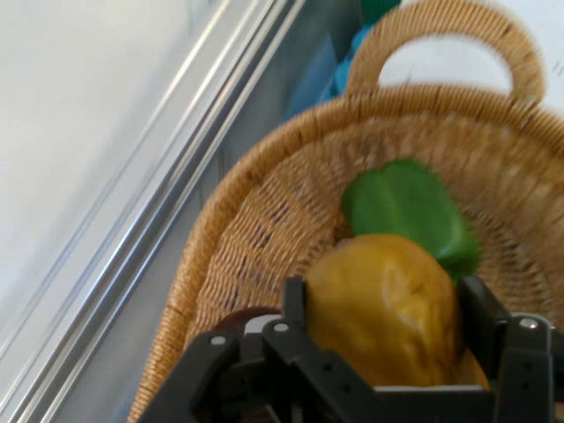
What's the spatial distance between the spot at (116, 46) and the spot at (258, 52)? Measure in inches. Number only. 5.5
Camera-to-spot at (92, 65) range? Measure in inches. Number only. 19.3
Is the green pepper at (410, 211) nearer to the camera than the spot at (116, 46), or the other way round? green pepper at (410, 211)
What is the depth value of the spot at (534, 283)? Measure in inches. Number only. 13.3
